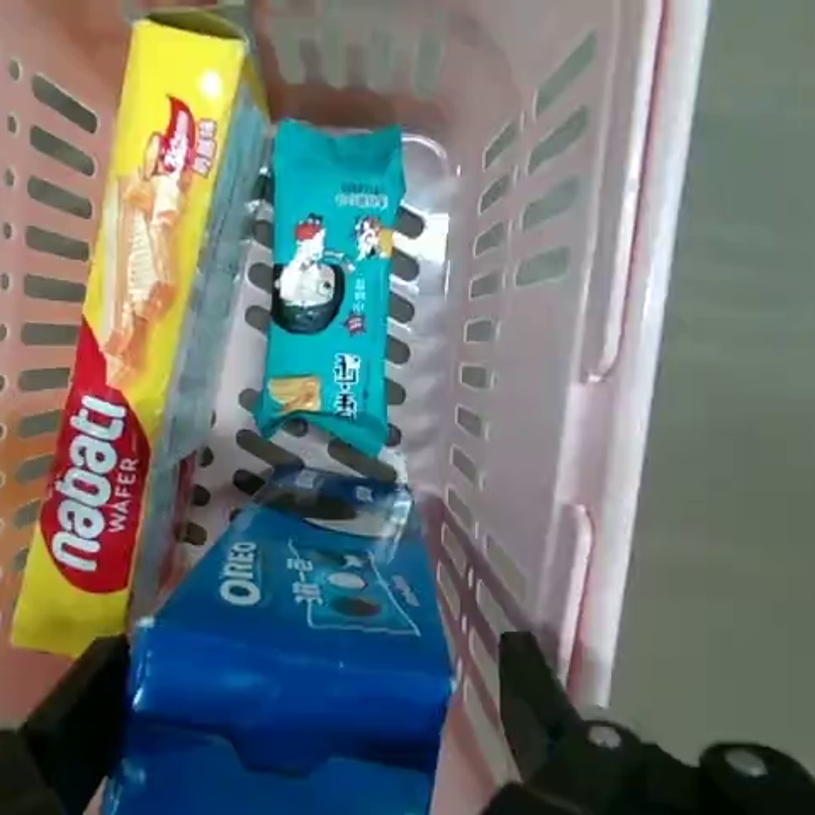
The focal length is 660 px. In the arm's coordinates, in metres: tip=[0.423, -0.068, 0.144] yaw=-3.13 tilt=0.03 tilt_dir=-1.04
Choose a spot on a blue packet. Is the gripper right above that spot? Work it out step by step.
Blue packet: at (292, 680)
Going straight down, the gripper lands at: (321, 640)
Offset right in the picture ≈ -0.003 m
Offset up in the picture ≈ 0.008 m (measured in the arm's xy plane; from this camera angle, the point appears below the landing spot)
Picture right, in the arm's axes = (cos(yaw), sin(yaw)) = (cos(-3.13), sin(-3.13)) = (-1.000, -0.012)
Picture up, in the arm's axes = (-sin(yaw), cos(yaw)) = (0.012, -1.000)
Move = offset right * picture right + offset up * picture up = -0.003 * (-1.000, -0.012) + 0.008 * (0.012, -1.000) = (0.003, -0.008) m
Goal = tip + move = (0.423, -0.068) + (0.003, -0.008) = (0.426, -0.076) m
Length of the move = sqrt(0.003^2 + (-0.008)^2) = 0.009 m
Lined up (within 0.02 m)? 0.009 < 0.02, so yes
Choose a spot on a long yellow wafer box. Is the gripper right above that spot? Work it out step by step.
Long yellow wafer box: at (191, 136)
Going straight down, the gripper lands at: (321, 640)
Offset right in the picture ≈ -0.039 m
Offset up in the picture ≈ 0.130 m
Picture right, in the arm's axes = (cos(yaw), sin(yaw)) = (cos(-3.13), sin(-3.13)) = (-1.000, -0.012)
Picture up, in the arm's axes = (-sin(yaw), cos(yaw)) = (0.012, -1.000)
Move = offset right * picture right + offset up * picture up = -0.039 * (-1.000, -0.012) + 0.130 * (0.012, -1.000) = (0.041, -0.130) m
Goal = tip + move = (0.423, -0.068) + (0.041, -0.130) = (0.464, -0.198) m
Length of the move = sqrt(0.041^2 + (-0.130)^2) = 0.136 m
Lined up (within 0.02 m)? 0.136 >= 0.02, so no
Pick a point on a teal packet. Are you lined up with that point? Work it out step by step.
Teal packet: at (338, 182)
Going straight down, the gripper lands at: (321, 640)
Offset right in the picture ≈ 0.001 m
Offset up in the picture ≈ 0.132 m
Picture right, in the arm's axes = (cos(yaw), sin(yaw)) = (cos(-3.13), sin(-3.13)) = (-1.000, -0.012)
Picture up, in the arm's axes = (-sin(yaw), cos(yaw)) = (0.012, -1.000)
Move = offset right * picture right + offset up * picture up = 0.001 * (-1.000, -0.012) + 0.132 * (0.012, -1.000) = (0.001, -0.132) m
Goal = tip + move = (0.423, -0.068) + (0.001, -0.132) = (0.424, -0.200) m
Length of the move = sqrt(0.001^2 + (-0.132)^2) = 0.132 m
Lined up (within 0.02 m)? 0.132 >= 0.02, so no
